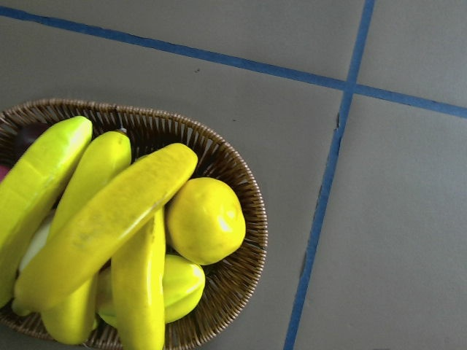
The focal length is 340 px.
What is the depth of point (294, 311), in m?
0.359
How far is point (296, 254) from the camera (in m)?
0.358
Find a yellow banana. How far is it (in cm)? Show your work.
Location: (139, 262)
Endpoints: (112, 278), (162, 278)
Size in the image = 162 - 112 = 50 px
True size ~ 3.8 cm
Depth = focal length * true size / size in the image = 340 * 3.8 / 50 = 25.8 cm
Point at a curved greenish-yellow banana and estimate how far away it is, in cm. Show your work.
Location: (124, 205)
Endpoints: (21, 305), (185, 145)
Size in the image = sqrt((185 - 21)**2 + (305 - 145)**2) = 229 px
True size ~ 17.0 cm
Depth = focal length * true size / size in the image = 340 * 17.0 / 229 = 25.2 cm
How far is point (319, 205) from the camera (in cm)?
35.6
